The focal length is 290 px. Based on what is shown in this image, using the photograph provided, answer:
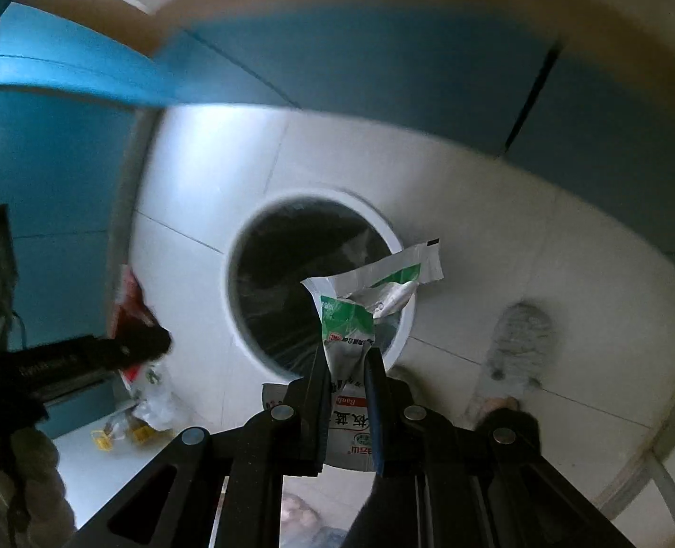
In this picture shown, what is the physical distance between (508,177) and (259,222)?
396 millimetres

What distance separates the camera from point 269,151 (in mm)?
572

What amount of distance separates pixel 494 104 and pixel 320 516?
3.244 feet

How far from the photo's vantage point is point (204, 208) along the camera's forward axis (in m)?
0.653

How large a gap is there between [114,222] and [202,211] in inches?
17.05

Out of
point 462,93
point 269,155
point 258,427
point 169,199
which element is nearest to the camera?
point 258,427

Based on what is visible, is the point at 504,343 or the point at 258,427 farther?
the point at 504,343

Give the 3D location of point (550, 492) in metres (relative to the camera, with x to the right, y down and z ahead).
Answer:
(0.050, 0.051, 0.041)

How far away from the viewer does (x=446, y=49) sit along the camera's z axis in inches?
6.38

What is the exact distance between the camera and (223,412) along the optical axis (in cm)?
71.9

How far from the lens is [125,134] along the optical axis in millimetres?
668

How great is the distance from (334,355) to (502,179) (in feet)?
1.481

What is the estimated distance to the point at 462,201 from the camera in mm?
452

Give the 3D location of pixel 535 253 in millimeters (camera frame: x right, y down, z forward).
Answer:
(330, -37, 416)

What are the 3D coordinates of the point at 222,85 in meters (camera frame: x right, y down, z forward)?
(-0.197, -0.321, 0.400)

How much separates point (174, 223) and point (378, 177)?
0.546 meters

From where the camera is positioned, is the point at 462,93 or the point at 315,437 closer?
the point at 315,437

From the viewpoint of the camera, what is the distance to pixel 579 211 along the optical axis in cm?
37.5

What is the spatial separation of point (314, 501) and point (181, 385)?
52.3cm

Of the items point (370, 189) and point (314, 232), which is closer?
point (314, 232)

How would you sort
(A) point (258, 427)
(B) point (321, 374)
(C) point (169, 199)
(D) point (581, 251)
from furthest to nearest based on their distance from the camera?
(C) point (169, 199), (D) point (581, 251), (B) point (321, 374), (A) point (258, 427)

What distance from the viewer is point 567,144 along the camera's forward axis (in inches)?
8.36

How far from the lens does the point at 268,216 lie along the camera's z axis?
0.328m
